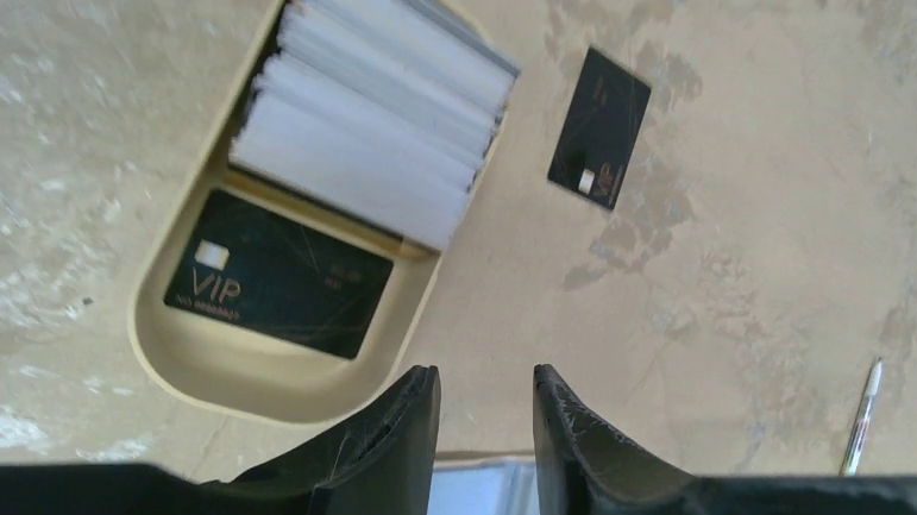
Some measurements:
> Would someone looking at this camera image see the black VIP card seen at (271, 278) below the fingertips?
no
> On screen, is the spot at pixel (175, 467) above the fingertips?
no
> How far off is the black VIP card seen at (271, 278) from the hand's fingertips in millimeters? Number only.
132
